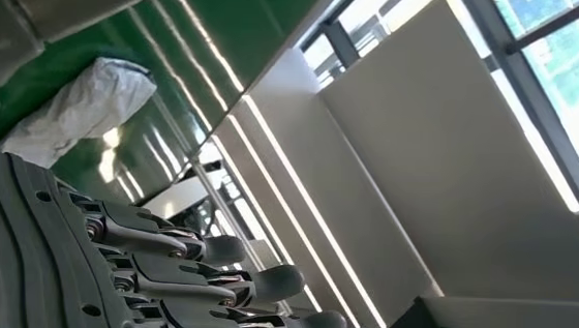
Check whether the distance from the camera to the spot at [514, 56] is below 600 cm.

yep

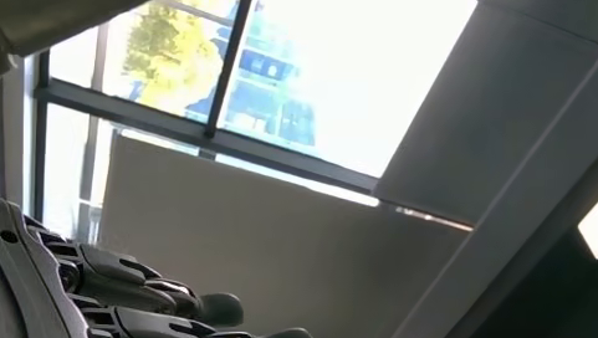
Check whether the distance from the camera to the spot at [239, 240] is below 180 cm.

nope

